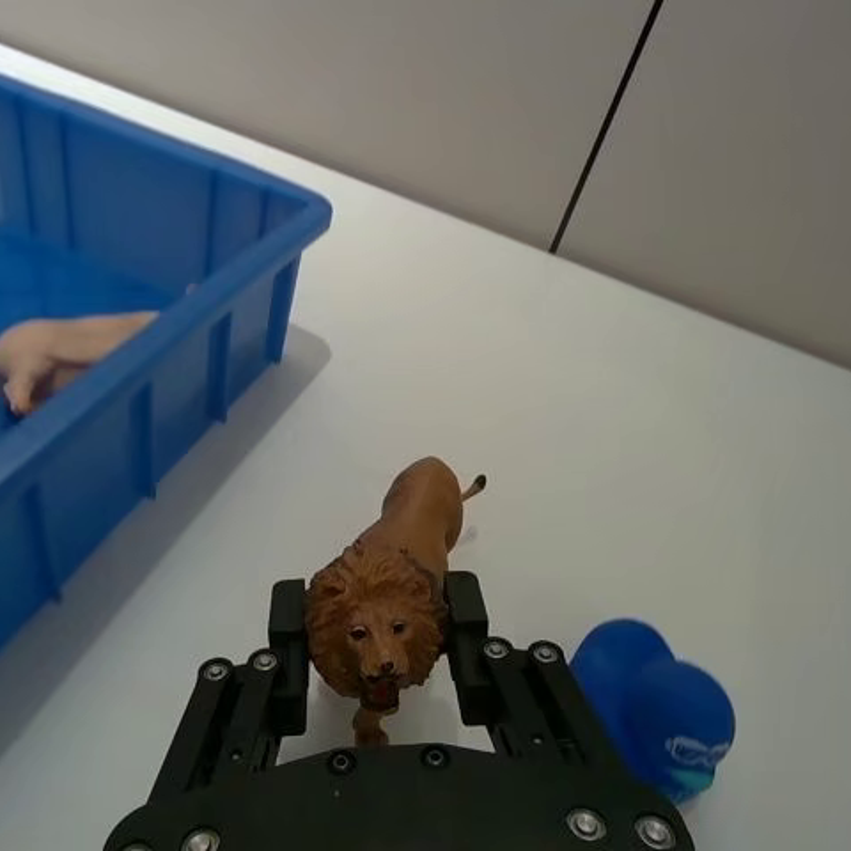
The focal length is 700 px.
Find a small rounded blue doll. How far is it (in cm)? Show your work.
Pixel: (667, 717)
Edge pixels: (585, 638), (715, 768)
Size in pixels = sqrt((715 - 585)^2 + (768 - 638)^2) = 184 px
Physical size: about 4.8 cm
Distance from the camera = focal length * physical size / size in pixels = 700 * 4.8 / 184 = 18.3 cm
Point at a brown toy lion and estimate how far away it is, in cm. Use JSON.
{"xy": [376, 601], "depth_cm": 15.7}
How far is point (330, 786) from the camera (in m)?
0.108
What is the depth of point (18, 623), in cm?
19.0
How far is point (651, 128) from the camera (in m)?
0.398
